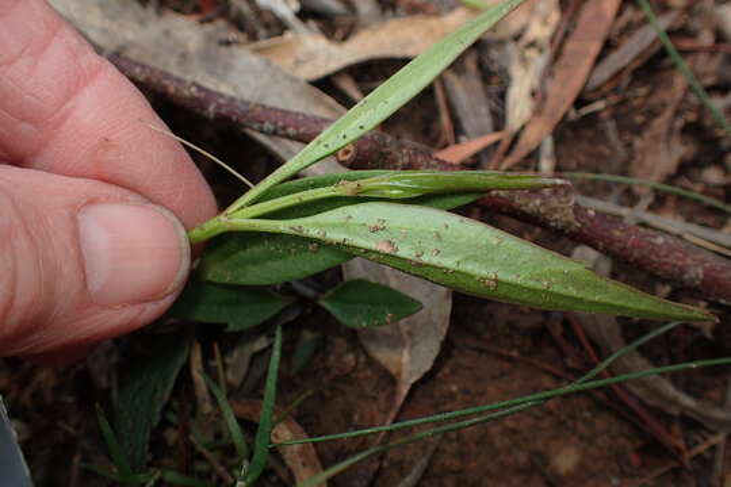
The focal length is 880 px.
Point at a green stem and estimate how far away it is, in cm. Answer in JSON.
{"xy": [261, 210], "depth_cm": 10.5}
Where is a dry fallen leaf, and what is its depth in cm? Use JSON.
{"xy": [359, 46], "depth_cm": 14.7}
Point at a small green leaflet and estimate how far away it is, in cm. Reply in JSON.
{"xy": [474, 260], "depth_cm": 9.4}
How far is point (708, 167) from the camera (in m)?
0.147
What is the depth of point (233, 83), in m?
0.138
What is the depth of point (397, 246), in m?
0.096
